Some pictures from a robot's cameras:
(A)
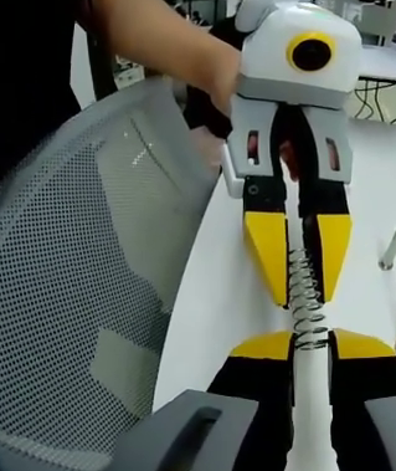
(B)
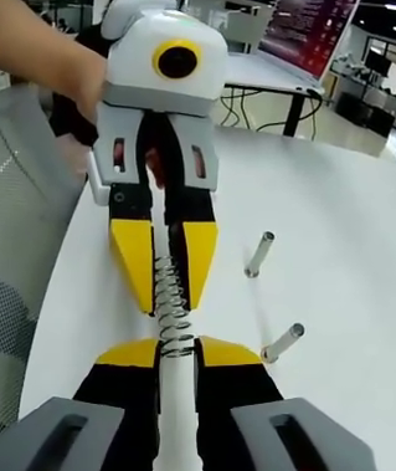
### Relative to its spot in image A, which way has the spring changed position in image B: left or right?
left

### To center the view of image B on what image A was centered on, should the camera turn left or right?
left

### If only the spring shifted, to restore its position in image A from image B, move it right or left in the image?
right

